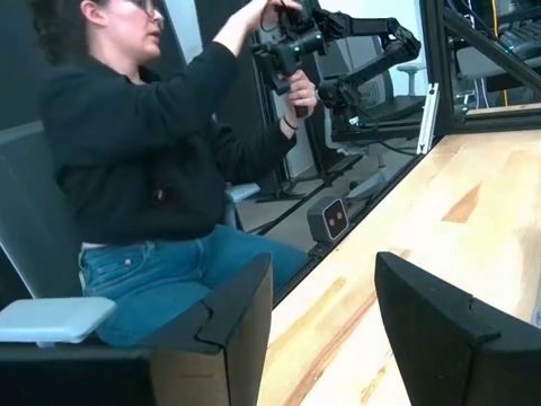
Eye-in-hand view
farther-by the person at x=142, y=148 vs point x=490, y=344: 649 millimeters
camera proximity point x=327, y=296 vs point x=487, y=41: Point x=327, y=296
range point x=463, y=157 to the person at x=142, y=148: 590 millimeters
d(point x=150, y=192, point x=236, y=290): 721 millimeters
